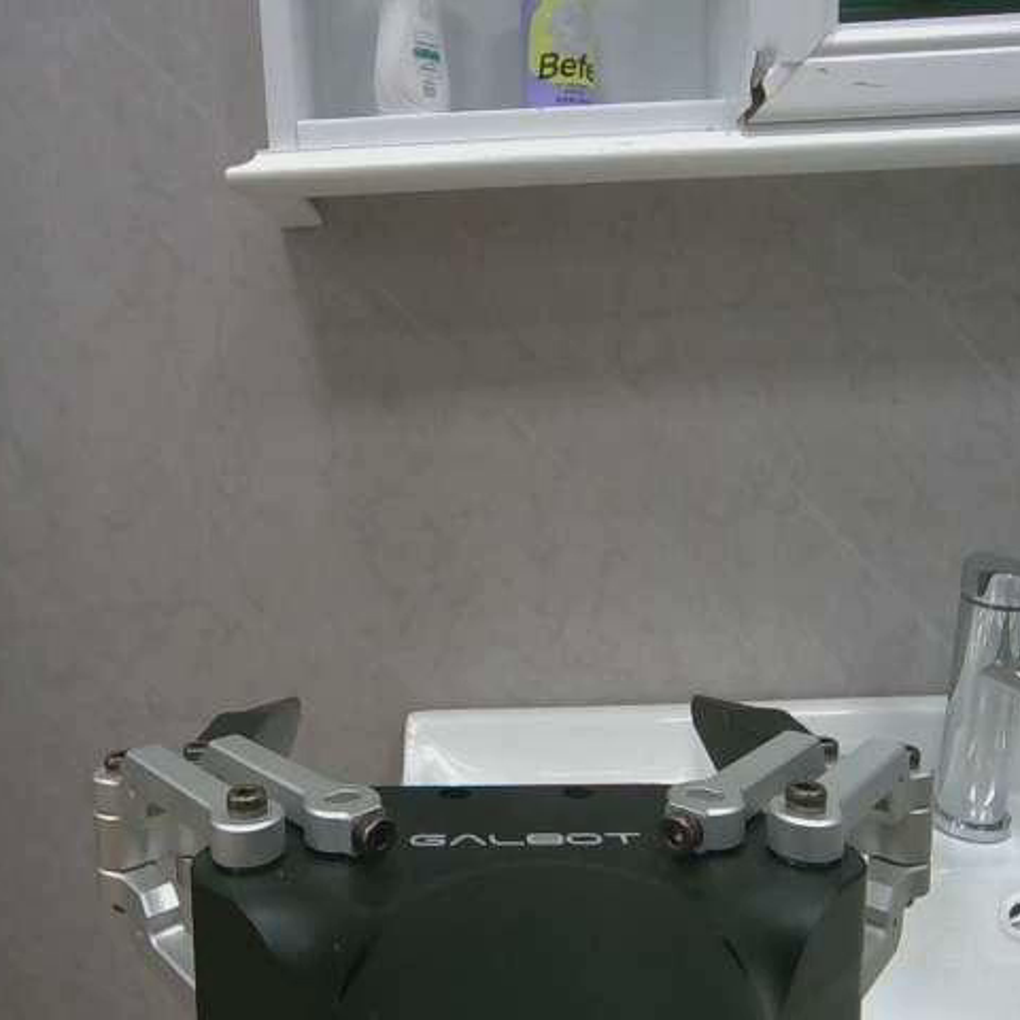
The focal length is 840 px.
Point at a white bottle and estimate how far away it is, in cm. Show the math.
Position in the image: (411, 52)
Opposite edges: (377, 57), (445, 54)
Apparent size = √((445 − 377)² + (57 − 54)²) = 68 px
Real size ≈ 4.1 cm
Distance = focal length × real size / apparent size = 840 × 4.1 / 68 = 50.6 cm
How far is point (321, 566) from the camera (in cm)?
63.6
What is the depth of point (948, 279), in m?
0.582
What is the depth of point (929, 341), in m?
0.589
